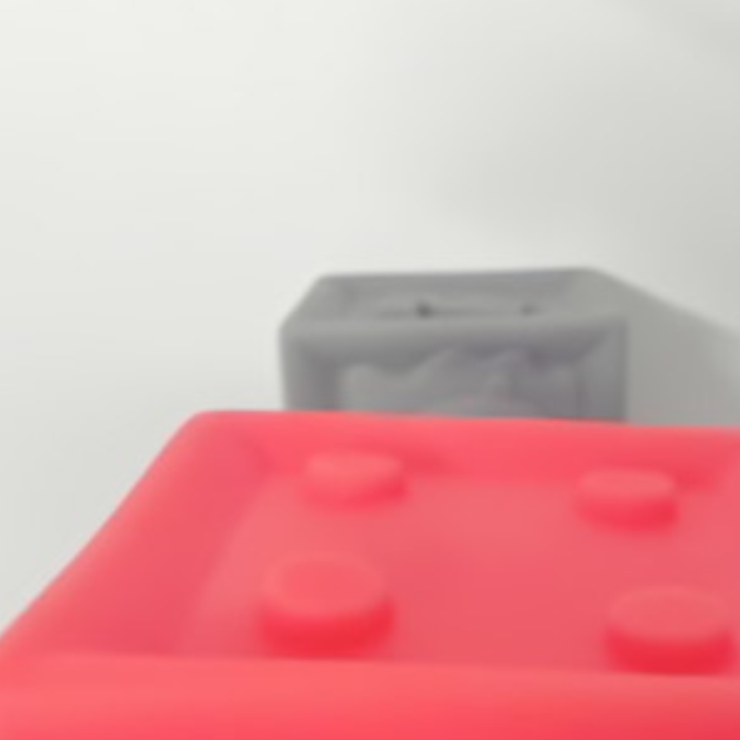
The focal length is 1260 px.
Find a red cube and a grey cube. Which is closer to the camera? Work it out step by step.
Red cube: at (414, 731), depth ~ 6.7 cm
Grey cube: at (482, 345), depth ~ 19.3 cm
Comparison: 6.7 < 19.3
Closer to the camera: red cube
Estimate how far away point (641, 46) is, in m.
0.230
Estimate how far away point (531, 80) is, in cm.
23.1
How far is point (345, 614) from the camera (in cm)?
7.1
